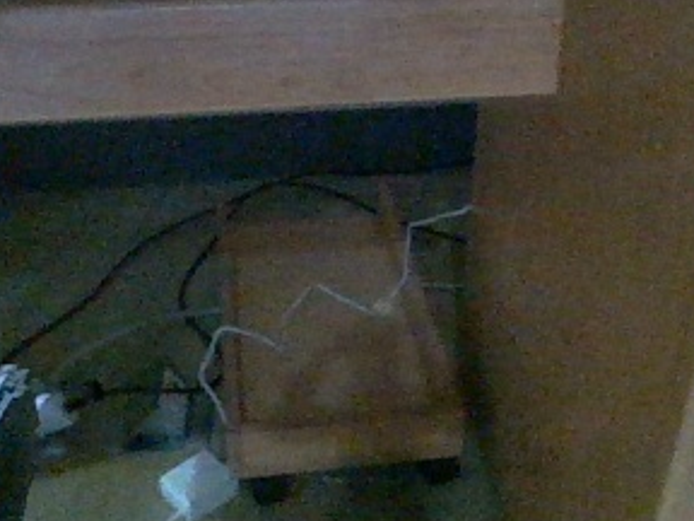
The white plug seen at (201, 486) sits 109 centimetres from the camera.
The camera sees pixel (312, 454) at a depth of 106 centimetres.
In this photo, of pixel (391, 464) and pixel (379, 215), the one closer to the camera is pixel (391, 464).
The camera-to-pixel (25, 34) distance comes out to 35 centimetres.
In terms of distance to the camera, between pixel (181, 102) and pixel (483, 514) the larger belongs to pixel (483, 514).
